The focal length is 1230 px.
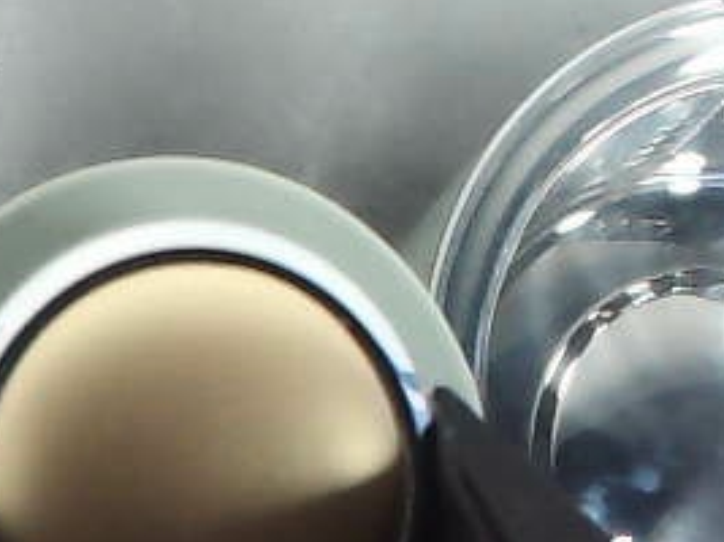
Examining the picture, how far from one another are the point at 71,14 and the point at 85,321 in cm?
38.4

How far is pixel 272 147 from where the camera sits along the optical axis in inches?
18.15

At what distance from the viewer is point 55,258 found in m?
0.114

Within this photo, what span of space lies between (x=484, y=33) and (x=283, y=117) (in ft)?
0.292

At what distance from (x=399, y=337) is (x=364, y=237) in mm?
13

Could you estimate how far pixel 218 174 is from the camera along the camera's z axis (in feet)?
0.423

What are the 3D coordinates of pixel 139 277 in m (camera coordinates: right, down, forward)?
(-0.020, 0.001, 0.110)

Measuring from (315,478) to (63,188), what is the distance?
43mm

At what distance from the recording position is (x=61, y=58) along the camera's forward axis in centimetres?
46.0

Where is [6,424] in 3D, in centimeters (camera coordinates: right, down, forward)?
(-3.0, 1.3, 10.5)

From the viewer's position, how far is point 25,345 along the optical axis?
10.6 centimetres

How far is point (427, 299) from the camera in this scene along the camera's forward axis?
13.5 centimetres

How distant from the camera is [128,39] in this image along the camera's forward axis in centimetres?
46.7

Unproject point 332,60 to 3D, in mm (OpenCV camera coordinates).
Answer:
(-11, -82, 477)

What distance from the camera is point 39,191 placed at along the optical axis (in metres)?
0.129

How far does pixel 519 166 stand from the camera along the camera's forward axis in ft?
0.887
